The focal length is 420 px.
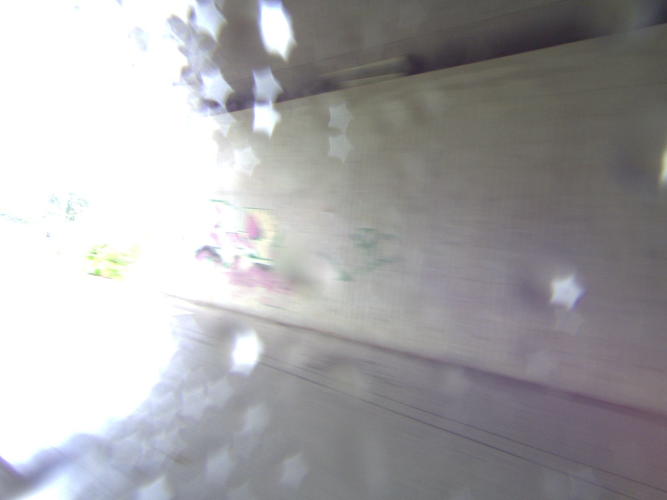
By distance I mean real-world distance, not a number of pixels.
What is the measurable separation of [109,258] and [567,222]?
12084mm

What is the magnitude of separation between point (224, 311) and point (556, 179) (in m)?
6.01

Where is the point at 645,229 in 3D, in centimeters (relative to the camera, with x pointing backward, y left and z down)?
(-464, -360, -23)

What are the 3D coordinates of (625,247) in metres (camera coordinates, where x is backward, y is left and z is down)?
(-4.76, -3.44, -0.03)

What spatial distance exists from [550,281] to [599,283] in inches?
21.7

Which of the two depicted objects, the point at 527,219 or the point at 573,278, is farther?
the point at 527,219

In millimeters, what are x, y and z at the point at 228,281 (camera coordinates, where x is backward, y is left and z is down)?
(-8568, 2055, 616)

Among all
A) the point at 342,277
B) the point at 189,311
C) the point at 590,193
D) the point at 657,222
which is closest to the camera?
the point at 657,222

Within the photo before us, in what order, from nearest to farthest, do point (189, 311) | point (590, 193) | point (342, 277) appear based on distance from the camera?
point (590, 193) < point (342, 277) < point (189, 311)

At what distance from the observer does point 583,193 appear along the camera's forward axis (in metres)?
5.04

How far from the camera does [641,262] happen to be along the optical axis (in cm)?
464

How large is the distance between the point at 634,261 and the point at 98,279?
1149cm

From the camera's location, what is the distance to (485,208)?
572 centimetres

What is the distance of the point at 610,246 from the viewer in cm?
483

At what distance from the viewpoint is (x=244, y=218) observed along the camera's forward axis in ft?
27.7

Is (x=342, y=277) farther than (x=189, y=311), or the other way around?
(x=189, y=311)

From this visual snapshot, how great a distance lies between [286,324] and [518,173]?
14.6 feet

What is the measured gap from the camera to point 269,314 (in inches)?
310

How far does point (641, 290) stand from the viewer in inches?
181

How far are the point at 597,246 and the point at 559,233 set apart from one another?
17.8 inches

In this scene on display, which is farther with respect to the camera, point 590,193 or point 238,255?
point 238,255

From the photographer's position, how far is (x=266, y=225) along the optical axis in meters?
8.07

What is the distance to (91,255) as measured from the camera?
13.5m
